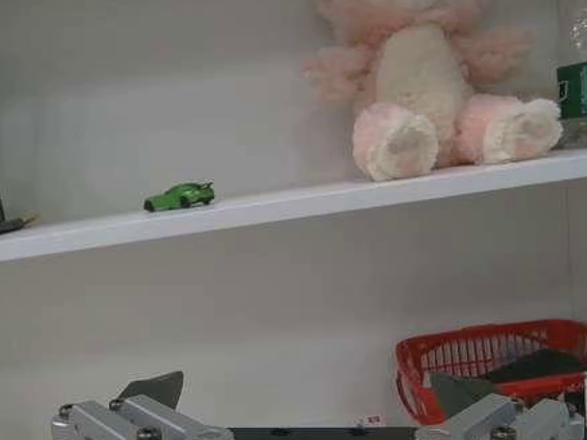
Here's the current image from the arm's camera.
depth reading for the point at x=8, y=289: 73.0 cm
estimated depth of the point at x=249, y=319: 73.2 cm
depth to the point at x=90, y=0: 68.3 cm
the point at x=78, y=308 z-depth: 73.2 cm
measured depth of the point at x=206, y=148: 70.5 cm
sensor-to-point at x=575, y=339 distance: 69.2 cm
